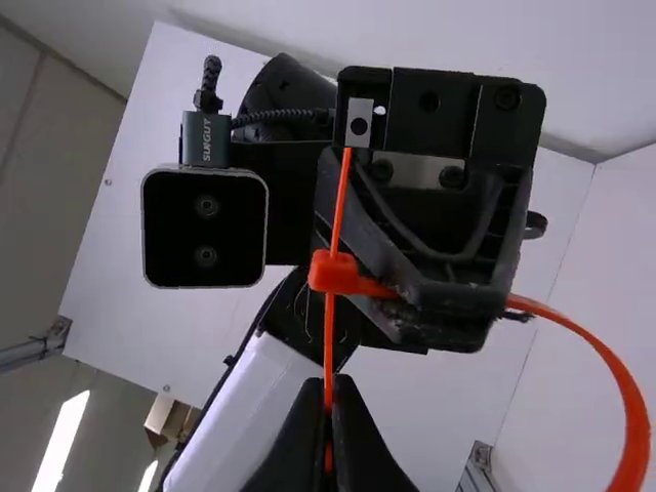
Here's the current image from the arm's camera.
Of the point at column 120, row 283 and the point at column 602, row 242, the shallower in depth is the point at column 602, row 242.
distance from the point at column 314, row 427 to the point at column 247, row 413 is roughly 22.3 cm
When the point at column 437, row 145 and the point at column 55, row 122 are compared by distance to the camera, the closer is the point at column 437, row 145.
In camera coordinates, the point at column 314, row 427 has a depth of 6.8 cm.
